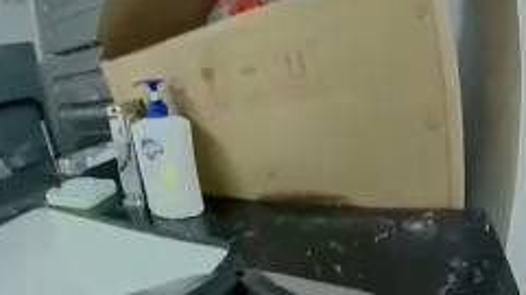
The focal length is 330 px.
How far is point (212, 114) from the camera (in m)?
0.451
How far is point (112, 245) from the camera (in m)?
0.400
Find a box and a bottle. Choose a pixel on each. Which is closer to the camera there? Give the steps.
Box: pixel (330, 95), depth: about 36.5 cm
Bottle: pixel (164, 154), depth: about 43.1 cm
Depths: 36.5 < 43.1
Closer to the camera: box
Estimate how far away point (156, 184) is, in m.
0.448
